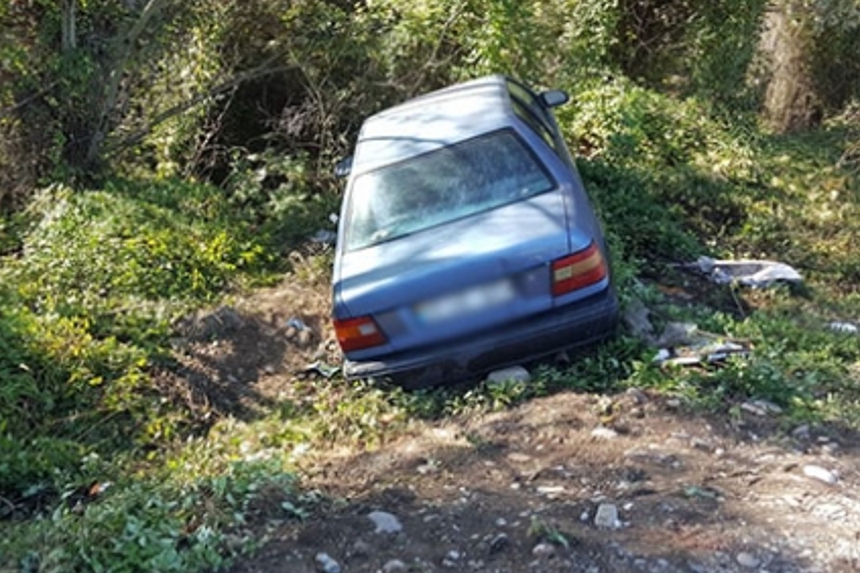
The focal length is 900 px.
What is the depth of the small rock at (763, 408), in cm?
461.5
